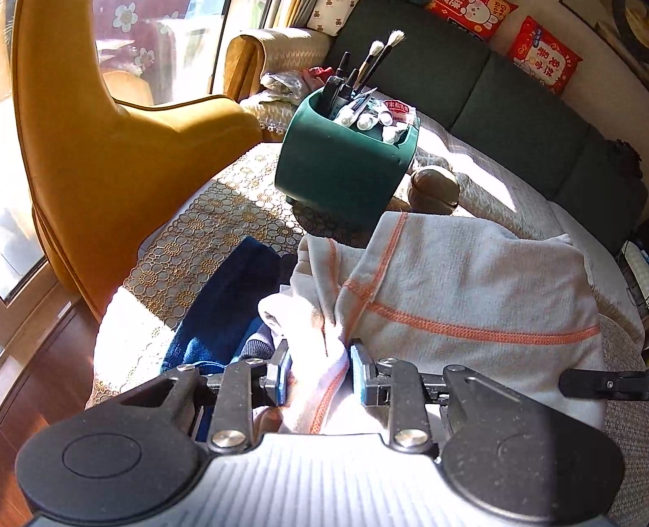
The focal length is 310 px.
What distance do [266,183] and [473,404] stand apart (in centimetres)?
41.2

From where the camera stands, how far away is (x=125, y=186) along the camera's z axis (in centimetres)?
46.8

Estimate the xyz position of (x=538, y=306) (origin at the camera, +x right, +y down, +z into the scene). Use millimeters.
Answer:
(128, 25, 152)

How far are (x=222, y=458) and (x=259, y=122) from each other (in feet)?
3.009

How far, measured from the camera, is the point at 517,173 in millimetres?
1225

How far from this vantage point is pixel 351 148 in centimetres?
30.9

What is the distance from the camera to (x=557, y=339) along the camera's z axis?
5.90 inches

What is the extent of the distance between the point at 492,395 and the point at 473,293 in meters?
0.099

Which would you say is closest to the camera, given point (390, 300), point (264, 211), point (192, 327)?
point (390, 300)

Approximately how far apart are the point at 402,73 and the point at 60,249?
1.375 meters

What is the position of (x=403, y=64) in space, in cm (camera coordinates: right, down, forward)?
(34.8, -87.6, 113.7)

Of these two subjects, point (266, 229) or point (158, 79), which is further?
point (158, 79)

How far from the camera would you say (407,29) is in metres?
1.049

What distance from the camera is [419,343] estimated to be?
0.522 feet

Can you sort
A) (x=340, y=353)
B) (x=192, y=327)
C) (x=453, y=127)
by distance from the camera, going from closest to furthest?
(x=340, y=353) < (x=192, y=327) < (x=453, y=127)

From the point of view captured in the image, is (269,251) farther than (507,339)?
Yes

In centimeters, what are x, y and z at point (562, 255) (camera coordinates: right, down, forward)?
(15.4, -0.6, 15.9)

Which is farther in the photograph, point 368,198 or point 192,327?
point 368,198

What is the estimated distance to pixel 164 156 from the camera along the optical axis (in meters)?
0.526

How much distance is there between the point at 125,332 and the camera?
0.241 meters

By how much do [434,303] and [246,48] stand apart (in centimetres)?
94.8

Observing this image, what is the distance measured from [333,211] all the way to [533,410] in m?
0.336

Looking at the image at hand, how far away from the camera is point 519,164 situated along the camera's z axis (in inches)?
47.28
